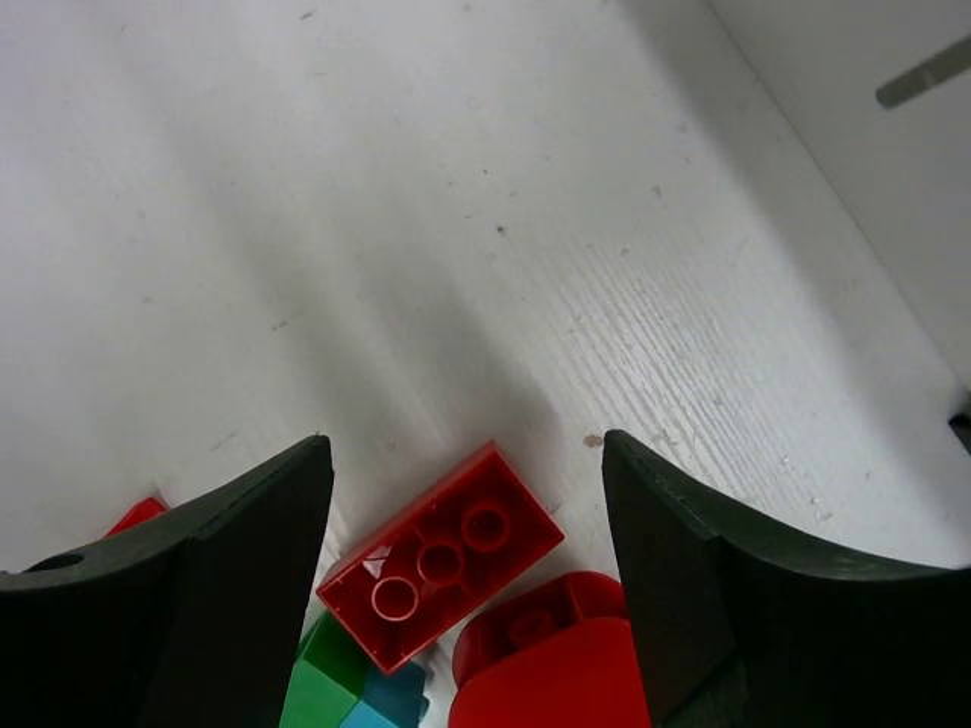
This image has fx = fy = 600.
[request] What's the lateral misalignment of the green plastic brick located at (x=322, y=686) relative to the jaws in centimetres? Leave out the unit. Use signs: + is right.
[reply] -3.9
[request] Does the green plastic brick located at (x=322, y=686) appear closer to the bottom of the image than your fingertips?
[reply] yes
